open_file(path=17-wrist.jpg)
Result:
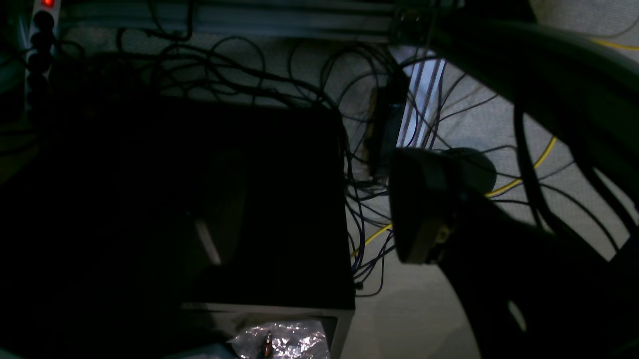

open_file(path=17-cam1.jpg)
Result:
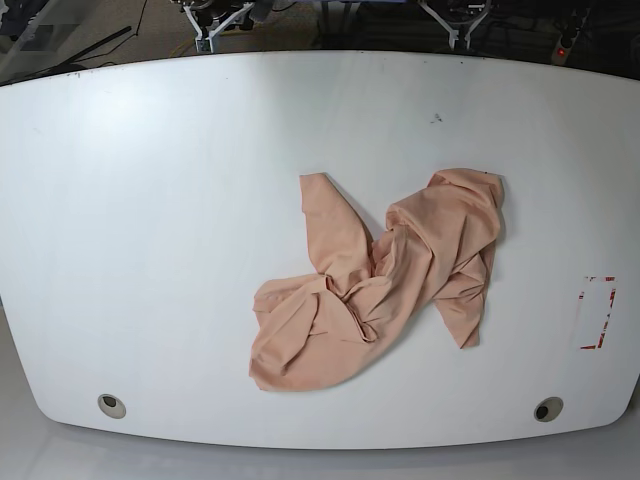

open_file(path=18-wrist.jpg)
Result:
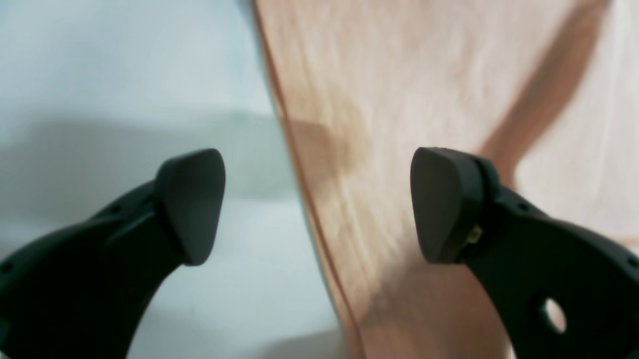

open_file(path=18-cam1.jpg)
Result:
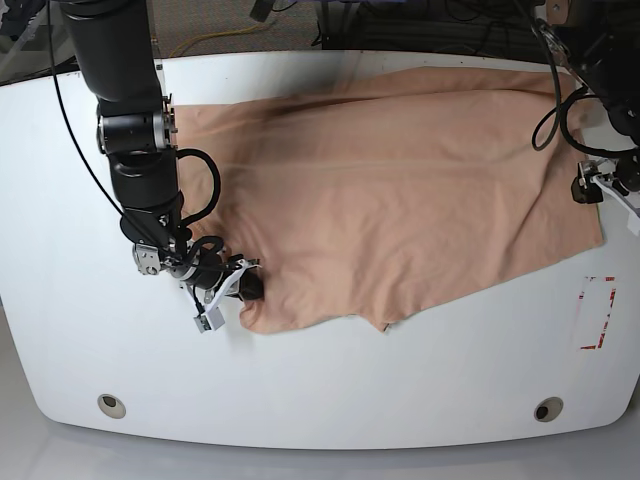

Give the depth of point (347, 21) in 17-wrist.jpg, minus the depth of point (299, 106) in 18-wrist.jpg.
384 mm.

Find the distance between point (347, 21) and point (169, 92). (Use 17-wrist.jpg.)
About 461 mm.

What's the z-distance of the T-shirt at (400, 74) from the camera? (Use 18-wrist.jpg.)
About 146 mm.

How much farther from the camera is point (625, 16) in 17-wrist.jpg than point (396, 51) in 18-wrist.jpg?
468 mm.

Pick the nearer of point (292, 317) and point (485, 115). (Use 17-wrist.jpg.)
Point (292, 317).

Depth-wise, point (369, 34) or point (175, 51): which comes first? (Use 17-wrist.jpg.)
Point (369, 34).

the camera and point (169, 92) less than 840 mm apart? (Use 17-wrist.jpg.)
Yes.

